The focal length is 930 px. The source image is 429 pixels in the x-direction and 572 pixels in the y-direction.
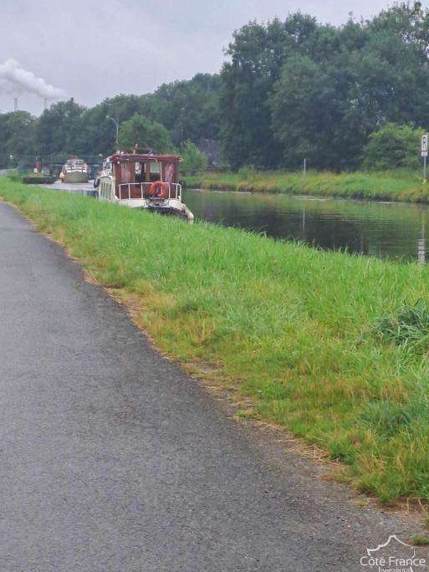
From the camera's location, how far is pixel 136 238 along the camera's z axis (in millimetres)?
15219

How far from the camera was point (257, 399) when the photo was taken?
6397 mm

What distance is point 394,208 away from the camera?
41.2 metres

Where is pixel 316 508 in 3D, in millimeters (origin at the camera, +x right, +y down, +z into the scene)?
(485, 1059, 4430)

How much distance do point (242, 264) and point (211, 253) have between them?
3.15 feet

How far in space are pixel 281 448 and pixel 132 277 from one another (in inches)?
281

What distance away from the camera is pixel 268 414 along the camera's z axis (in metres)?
6.02

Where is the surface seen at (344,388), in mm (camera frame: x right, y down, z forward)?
(856, 676, 6162)

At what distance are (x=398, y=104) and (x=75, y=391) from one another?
74.2 meters

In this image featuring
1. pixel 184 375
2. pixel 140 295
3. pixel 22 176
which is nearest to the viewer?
pixel 184 375

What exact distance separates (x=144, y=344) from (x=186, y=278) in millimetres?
2693

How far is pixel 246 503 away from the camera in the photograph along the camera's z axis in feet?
14.7

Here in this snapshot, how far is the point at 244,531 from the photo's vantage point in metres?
4.13

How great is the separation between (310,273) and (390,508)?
686 cm

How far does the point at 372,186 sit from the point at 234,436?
5036 cm

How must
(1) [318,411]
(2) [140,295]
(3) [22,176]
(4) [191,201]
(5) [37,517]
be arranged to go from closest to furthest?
1. (5) [37,517]
2. (1) [318,411]
3. (2) [140,295]
4. (4) [191,201]
5. (3) [22,176]

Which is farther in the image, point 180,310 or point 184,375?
point 180,310

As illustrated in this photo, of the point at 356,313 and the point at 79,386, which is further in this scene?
the point at 356,313

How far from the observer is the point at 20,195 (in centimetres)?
3717

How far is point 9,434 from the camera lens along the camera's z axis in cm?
551

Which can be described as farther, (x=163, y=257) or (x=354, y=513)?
(x=163, y=257)

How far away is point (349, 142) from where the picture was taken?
78.2m

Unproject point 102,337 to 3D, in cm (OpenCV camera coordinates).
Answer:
(-105, 48, 876)
